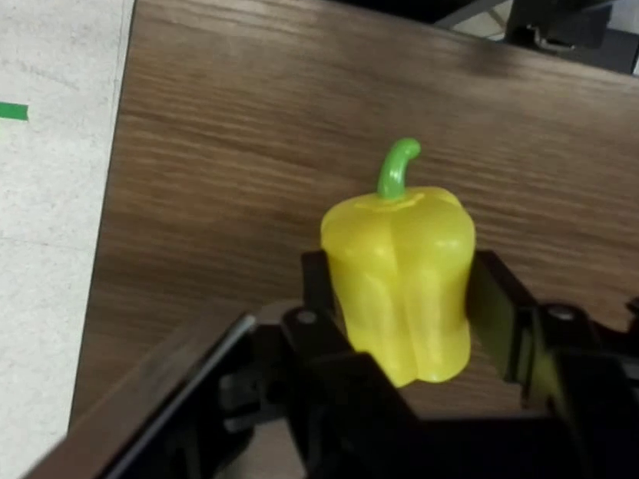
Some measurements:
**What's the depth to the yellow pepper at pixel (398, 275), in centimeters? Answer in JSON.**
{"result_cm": 15.9}

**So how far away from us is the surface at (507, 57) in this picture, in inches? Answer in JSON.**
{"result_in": 8.0}

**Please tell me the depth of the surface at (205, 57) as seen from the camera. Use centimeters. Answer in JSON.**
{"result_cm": 19.5}

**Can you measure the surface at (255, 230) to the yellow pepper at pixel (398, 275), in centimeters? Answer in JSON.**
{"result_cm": 7.0}

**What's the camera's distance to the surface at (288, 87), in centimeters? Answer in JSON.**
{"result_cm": 20.0}

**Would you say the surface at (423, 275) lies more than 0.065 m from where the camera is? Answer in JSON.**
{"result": true}

